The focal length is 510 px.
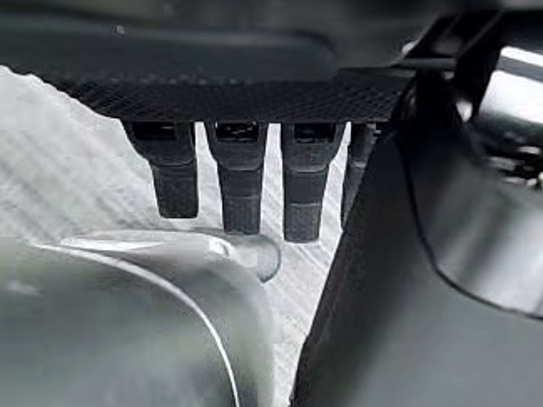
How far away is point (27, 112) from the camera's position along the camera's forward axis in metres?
0.556

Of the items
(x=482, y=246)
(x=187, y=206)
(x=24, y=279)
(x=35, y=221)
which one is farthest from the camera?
(x=35, y=221)

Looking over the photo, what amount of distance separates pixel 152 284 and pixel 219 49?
0.058 meters

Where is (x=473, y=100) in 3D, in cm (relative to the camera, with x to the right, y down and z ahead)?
(2.4, -1.2, 5.9)

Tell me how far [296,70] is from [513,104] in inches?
1.02

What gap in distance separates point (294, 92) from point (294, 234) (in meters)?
0.139

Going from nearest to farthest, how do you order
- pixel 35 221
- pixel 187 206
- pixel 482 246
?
pixel 482 246 → pixel 187 206 → pixel 35 221

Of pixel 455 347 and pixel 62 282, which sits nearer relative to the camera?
pixel 455 347

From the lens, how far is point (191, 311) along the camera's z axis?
0.348 ft

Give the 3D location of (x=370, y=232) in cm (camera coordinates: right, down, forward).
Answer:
(1.3, 0.4, 6.8)

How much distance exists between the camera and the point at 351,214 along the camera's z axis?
76 millimetres

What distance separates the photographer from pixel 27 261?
90 millimetres

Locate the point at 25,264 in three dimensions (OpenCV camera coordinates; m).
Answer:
(-0.042, 0.011, 0.087)

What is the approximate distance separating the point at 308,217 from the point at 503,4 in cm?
15.0

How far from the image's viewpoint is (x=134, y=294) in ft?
0.312

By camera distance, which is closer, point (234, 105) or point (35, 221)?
point (234, 105)

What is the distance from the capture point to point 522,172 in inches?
2.41

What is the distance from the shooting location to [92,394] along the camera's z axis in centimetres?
7.2

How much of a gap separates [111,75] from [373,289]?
4.6 centimetres

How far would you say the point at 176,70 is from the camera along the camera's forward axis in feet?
0.220

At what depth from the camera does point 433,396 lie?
0.219 feet

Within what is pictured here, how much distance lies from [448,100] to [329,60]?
0.58 inches

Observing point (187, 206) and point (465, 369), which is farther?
point (187, 206)
